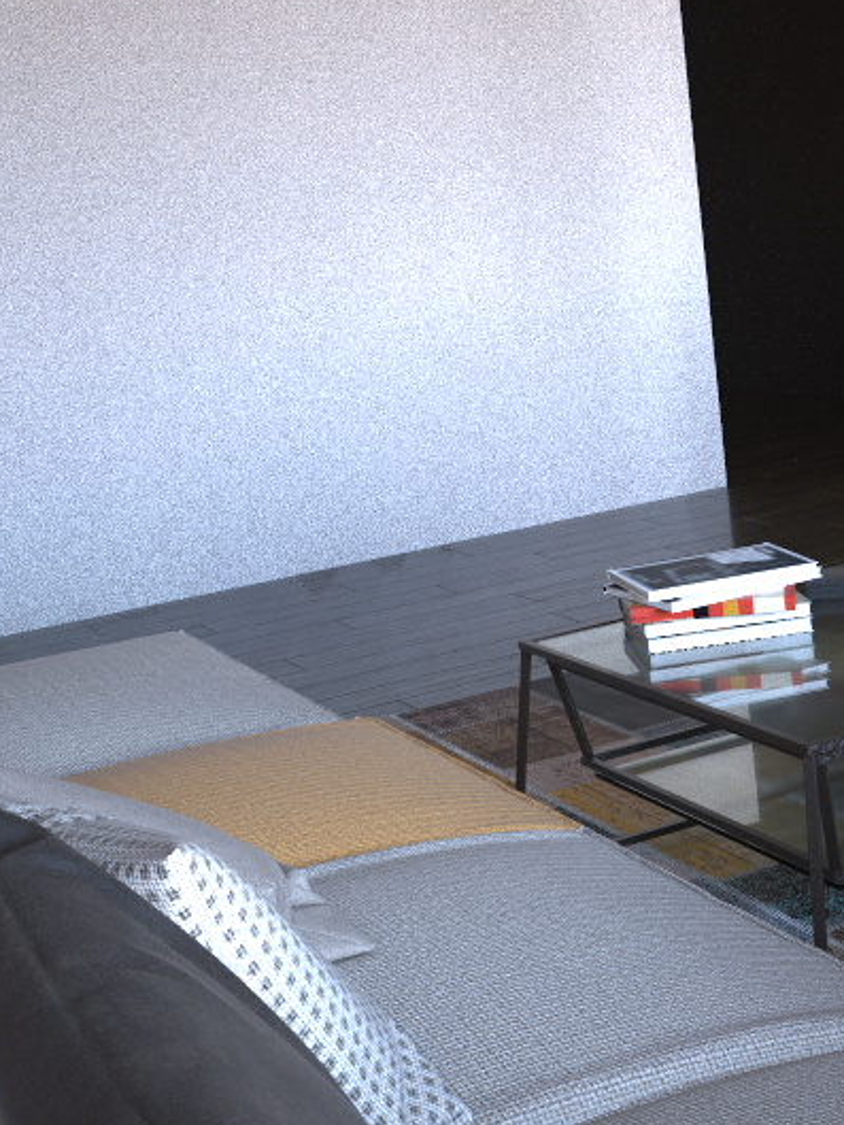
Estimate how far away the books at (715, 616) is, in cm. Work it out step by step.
Edge pixels: (625, 620), (810, 608)
Real span ≈ 28.0 cm
Apparent span = √((810 - 625)² + (620 - 608)²) = 185 px
Focal length ≈ 1890 px
Depth = focal length · real span / apparent span = 1890 · 28.0 / 185 = 286.1 cm
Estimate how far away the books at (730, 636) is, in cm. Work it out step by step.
Edge pixels: (629, 637), (811, 619)
Real span ≈ 27.7 cm
Apparent span = √((811 - 629)² + (637 - 619)²) = 183 px
Depth = focal length · real span / apparent span = 1890 · 27.7 / 183 = 286.1 cm
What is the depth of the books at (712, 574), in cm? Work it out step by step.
Edge pixels: (624, 592), (812, 559)
Real span ≈ 28.8 cm
Apparent span = √((812 - 624)² + (592 - 559)²) = 191 px
Depth = focal length · real span / apparent span = 1890 · 28.8 / 191 = 285.0 cm
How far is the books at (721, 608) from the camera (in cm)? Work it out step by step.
Edge pixels: (622, 612), (799, 598)
Real span ≈ 26.6 cm
Apparent span = √((799 - 622)² + (612 - 598)²) = 178 px
Depth = focal length · real span / apparent span = 1890 · 26.6 / 178 = 282.4 cm
